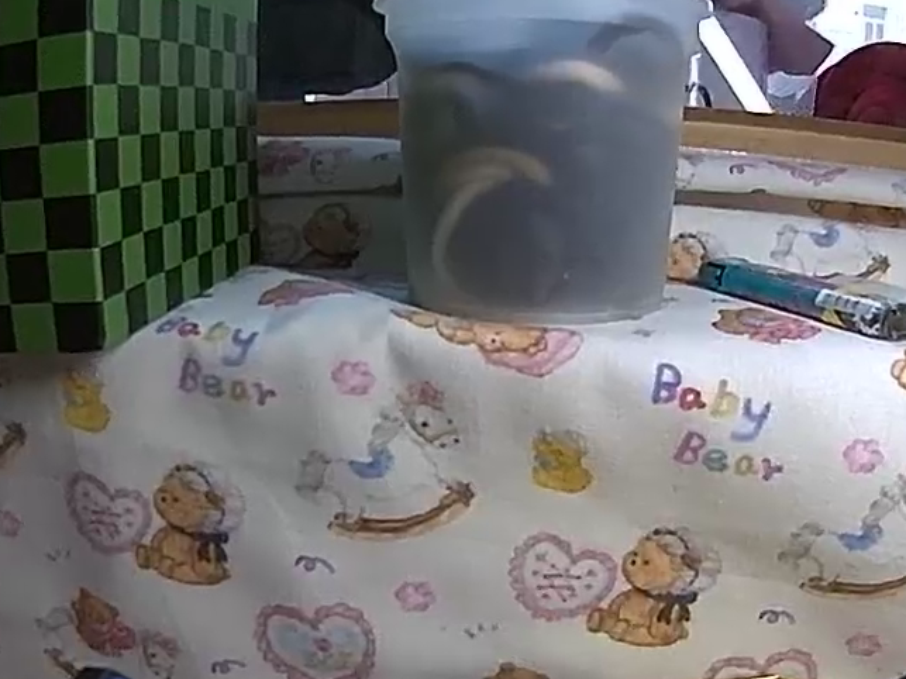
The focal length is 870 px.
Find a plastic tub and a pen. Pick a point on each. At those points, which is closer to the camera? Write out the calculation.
Plastic tub: pixel (547, 50), depth ≈ 20.5 cm
Pen: pixel (860, 310), depth ≈ 22.8 cm
Compare the depths: 20.5 < 22.8
Closer: plastic tub
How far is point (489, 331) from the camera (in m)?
0.216
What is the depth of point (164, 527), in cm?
23.3
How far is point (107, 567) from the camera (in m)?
0.236
